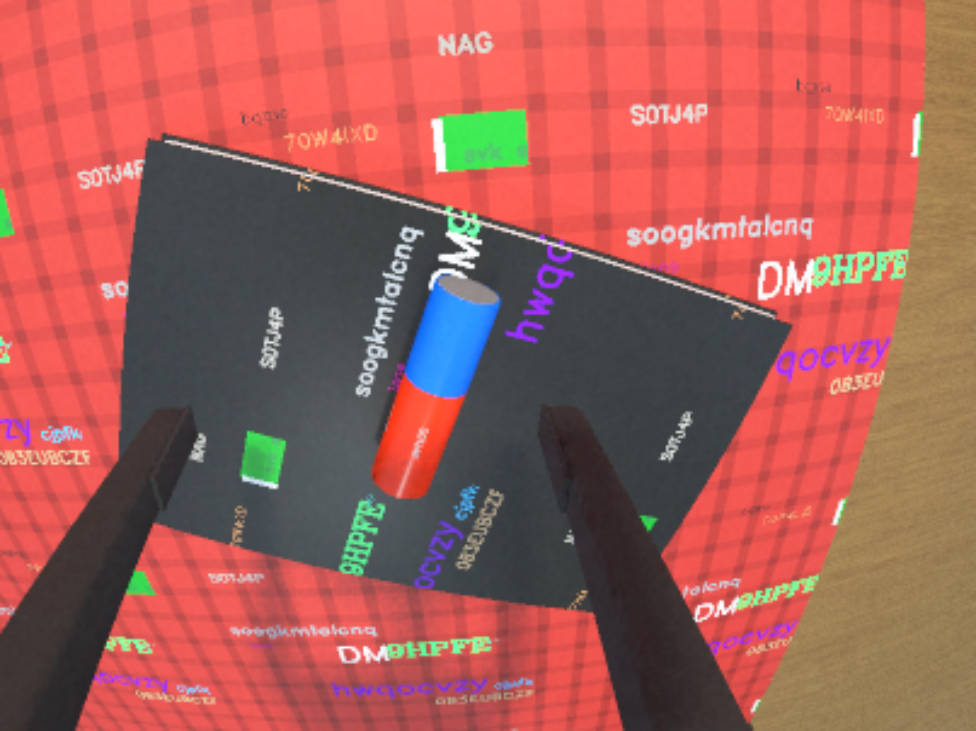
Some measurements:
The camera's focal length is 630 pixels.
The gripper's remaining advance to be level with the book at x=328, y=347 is 0.059 m.
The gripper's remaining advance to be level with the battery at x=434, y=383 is 0.040 m.
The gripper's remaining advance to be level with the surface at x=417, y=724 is 0.065 m.
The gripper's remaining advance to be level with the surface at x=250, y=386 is 0.059 m.
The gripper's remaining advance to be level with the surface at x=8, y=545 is 0.069 m.
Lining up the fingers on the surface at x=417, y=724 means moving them 0.008 m right and 0.244 m down.
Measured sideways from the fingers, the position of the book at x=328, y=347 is 0.015 m left.
